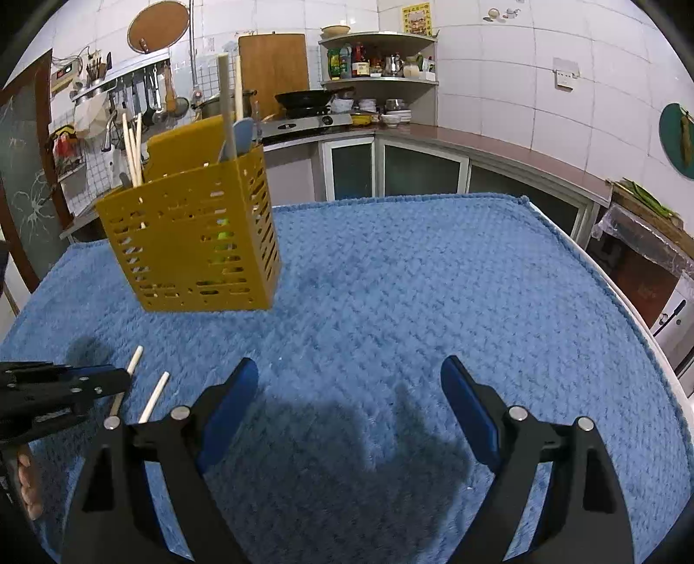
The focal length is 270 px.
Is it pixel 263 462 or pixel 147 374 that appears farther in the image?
pixel 147 374

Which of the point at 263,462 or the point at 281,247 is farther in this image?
the point at 281,247

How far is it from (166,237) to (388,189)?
1.308 metres

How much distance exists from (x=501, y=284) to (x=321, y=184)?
1.135 metres

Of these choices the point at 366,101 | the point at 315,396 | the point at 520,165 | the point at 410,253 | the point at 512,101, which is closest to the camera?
the point at 315,396

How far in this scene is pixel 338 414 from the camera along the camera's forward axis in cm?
15.2

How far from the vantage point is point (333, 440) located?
0.138 meters

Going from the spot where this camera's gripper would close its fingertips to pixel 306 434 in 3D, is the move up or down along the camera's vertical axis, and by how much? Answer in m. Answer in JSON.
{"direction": "down", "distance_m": 0.053}

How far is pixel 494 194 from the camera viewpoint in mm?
401

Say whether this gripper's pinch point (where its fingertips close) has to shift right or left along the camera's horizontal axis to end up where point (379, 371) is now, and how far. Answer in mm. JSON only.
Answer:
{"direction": "right", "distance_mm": 21}

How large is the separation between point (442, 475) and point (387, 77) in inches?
68.37

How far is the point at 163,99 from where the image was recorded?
876 mm

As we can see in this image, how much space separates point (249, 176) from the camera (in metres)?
0.177

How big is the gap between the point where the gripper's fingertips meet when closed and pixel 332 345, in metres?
0.067

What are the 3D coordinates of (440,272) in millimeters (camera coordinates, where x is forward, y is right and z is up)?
(258, 93, 13)

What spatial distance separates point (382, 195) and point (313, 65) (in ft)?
3.369

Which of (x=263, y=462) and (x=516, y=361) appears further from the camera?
(x=516, y=361)

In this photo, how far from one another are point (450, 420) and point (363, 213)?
0.297 meters

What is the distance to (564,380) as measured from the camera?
148 millimetres

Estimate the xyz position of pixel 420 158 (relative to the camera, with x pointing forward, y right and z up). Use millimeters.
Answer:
(1065, 324, 563)

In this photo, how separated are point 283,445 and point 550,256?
0.364 metres

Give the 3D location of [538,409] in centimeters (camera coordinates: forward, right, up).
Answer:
(13.6, 13.3, -8.7)

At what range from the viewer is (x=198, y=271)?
19.8 cm

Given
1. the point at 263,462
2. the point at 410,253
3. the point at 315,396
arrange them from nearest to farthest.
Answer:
1. the point at 263,462
2. the point at 315,396
3. the point at 410,253

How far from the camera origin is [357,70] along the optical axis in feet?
4.097

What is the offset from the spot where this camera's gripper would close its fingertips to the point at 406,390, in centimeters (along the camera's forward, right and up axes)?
(3.4, 3.7, -3.2)

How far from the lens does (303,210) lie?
1.269ft
